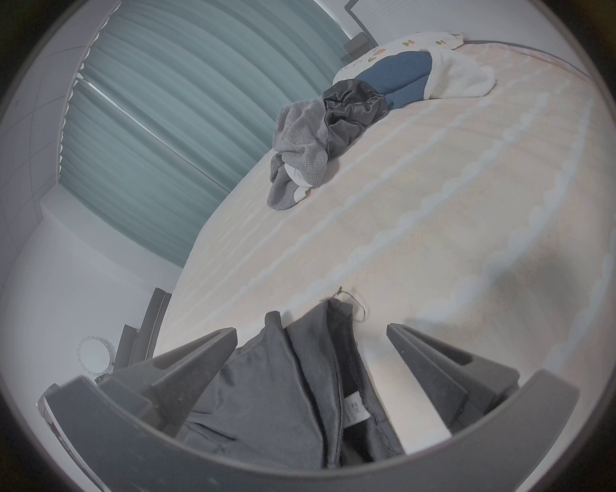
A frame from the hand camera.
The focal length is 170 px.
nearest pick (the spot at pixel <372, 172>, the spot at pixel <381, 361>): spot at pixel <381, 361>
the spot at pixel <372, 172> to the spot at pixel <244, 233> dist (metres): 0.330
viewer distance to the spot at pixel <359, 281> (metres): 0.141
